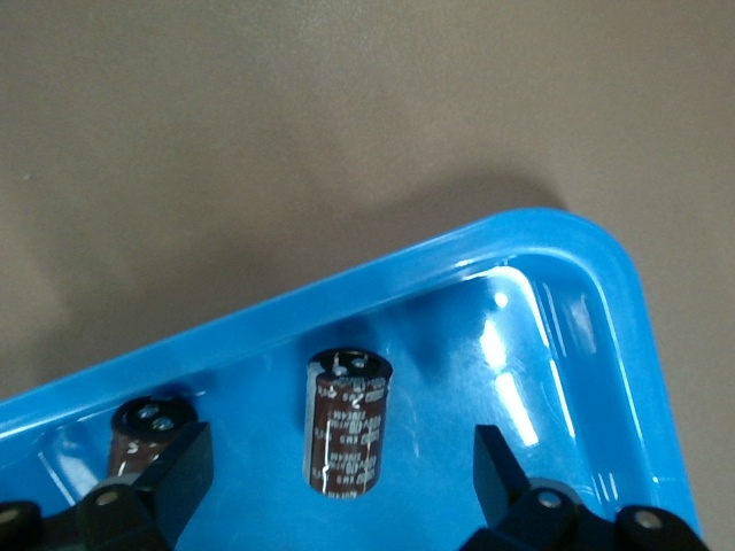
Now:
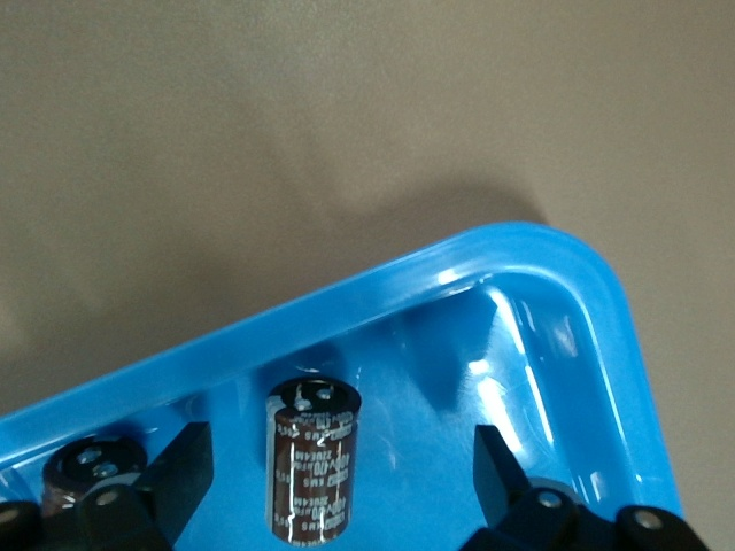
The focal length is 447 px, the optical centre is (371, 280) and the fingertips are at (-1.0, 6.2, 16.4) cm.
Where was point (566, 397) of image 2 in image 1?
[582, 376]
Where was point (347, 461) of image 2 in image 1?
[379, 422]
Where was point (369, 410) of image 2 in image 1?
[398, 381]
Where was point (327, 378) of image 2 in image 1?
[361, 349]
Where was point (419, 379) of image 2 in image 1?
[445, 354]
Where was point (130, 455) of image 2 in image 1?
[183, 413]
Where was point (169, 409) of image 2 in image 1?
[215, 374]
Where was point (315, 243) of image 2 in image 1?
[352, 226]
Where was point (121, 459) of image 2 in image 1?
[176, 416]
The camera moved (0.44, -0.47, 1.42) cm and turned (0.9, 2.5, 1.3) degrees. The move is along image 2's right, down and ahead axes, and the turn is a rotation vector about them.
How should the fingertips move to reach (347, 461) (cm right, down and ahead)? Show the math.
Same point in image 1: (379, 422)
Lens distortion: small
Corrected for the turn = (379, 422) rotated by (-0.9, -2.5, -1.3) degrees = (363, 430)
Shift in y = 430 - 461 = -31 px
Pixels from centre = 430 - 280 = 150 px
Depth = (focal length * move down - pixels from centre * move ahead) / shift = (447 * (-0.47) - 150 * 1.42) / (-31) = (-210.09 - 213) / (-31) = -423.09 / (-31) = 13.6 cm
Right of the camera = (x - centre x) * depth / focal length = (347 - 371) * 13.6 / 447 = -0.7 cm
Down from the camera = (y - centre y) * depth / focal length = (461 - 280) * 13.6 / 447 = 5.5 cm
Offset = (right, down, depth) - fingertips = (-0.7, 5.5, 13.6) - (-1.0, 6.2, 16.4) = (0.3, -0.7, -2.8) cm
Between the fingers? maybe
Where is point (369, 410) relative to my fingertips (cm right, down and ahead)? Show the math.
Same point in image 1: (398, 381)
Lens distortion: small
Corrected for the turn = (398, 381) rotated by (-0.9, -2.5, -1.3) degrees = (381, 388)
Shift in y = 388 - 410 = -22 px
Pixels from centre = 388 - 280 = 108 px
Depth = (focal length * move down - pixels from centre * move ahead) / shift = (447 * (-0.47) - 108 * 1.42) / (-22) = (-210.09 - 153.36) / (-22) = -363.45 / (-22) = 16.5 cm
Right of the camera = (x - centre x) * depth / focal length = (369 - 371) * 16.5 / 447 = -0.1 cm
Down from the camera = (y - centre y) * depth / focal length = (410 - 280) * 16.5 / 447 = 4.8 cm
Offset = (right, down, depth) - fingertips = (-0.1, 4.8, 16.5) - (-1.0, 6.2, 16.4) = (0.9, -1.4, 0.1) cm
Between the fingers? maybe
